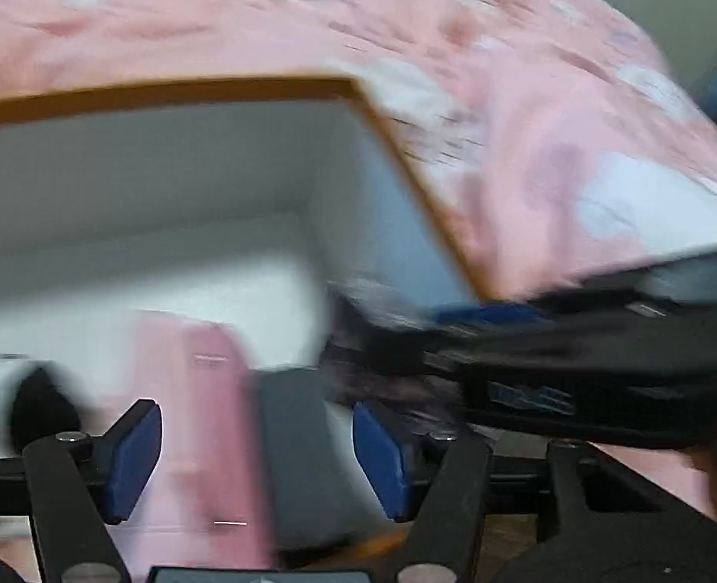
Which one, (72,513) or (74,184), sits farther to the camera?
(74,184)

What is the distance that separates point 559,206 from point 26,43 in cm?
43.2

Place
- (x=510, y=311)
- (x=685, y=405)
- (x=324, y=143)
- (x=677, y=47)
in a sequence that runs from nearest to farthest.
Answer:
(x=685, y=405) → (x=510, y=311) → (x=324, y=143) → (x=677, y=47)

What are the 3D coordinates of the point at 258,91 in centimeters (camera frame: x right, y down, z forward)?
(-4.9, -10.2, 27.4)

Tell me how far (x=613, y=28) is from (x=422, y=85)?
99.4 cm

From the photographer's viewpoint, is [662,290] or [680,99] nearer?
[662,290]

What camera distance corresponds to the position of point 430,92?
1.632 ft

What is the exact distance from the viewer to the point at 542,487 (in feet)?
0.30

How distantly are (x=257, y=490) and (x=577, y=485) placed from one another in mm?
142

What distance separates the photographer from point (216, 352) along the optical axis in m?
0.23

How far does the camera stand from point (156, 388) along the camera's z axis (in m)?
0.20

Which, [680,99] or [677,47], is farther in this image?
[677,47]

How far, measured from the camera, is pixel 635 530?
0.224 feet

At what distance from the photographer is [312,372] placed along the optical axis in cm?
24.4

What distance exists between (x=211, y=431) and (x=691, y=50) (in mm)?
2603

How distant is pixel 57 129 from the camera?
0.739 feet

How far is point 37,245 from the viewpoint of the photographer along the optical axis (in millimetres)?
282

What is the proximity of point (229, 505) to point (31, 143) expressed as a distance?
0.597 ft

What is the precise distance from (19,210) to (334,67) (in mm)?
285

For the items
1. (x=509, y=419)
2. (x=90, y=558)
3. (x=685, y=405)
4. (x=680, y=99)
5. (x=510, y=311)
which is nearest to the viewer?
(x=90, y=558)

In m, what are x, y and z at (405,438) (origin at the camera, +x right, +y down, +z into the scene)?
(0.009, 0.028, 0.106)

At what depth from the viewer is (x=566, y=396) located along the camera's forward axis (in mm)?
125

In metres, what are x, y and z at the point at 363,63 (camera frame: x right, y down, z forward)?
(0.008, -0.195, 0.462)
